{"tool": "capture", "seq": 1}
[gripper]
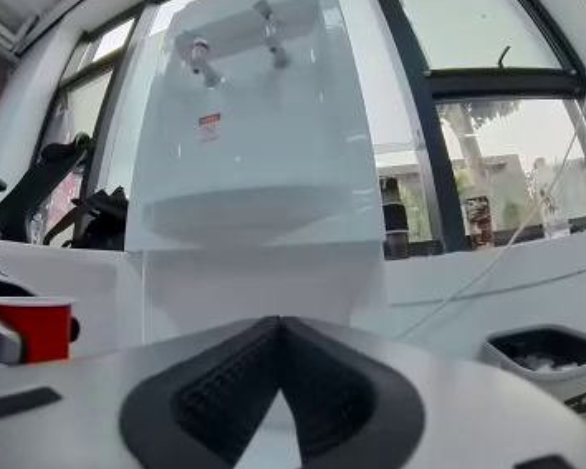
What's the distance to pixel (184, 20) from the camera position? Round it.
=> Approximately 12 inches
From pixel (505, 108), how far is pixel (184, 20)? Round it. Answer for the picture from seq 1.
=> Approximately 47 inches
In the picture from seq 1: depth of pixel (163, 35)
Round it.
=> Approximately 50 inches
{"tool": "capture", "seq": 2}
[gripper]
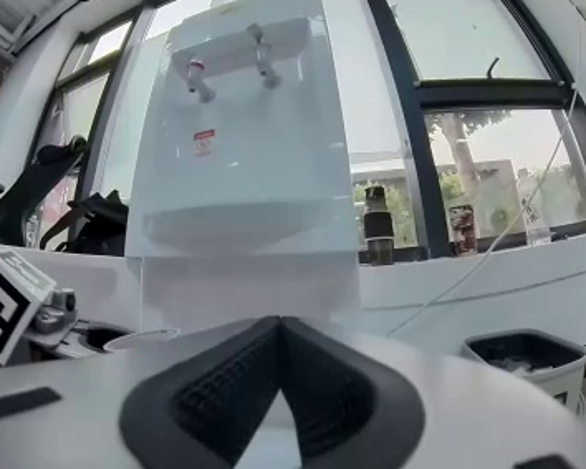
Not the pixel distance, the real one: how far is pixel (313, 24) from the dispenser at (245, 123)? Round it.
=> Approximately 7 inches
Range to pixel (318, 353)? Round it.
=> Approximately 3 inches
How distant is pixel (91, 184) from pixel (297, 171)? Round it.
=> Approximately 57 inches
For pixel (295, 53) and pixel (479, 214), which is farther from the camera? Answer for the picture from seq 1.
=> Pixel (479, 214)
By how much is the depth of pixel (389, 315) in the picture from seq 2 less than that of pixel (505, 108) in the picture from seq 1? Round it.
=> 10 inches
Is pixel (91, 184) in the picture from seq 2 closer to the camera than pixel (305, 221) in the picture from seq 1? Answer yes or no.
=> No
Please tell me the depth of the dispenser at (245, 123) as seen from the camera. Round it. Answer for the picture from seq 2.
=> Approximately 13 inches
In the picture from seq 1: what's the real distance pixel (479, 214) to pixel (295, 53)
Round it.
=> Approximately 27 inches
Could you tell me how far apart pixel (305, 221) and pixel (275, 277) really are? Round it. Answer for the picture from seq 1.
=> Approximately 3 inches
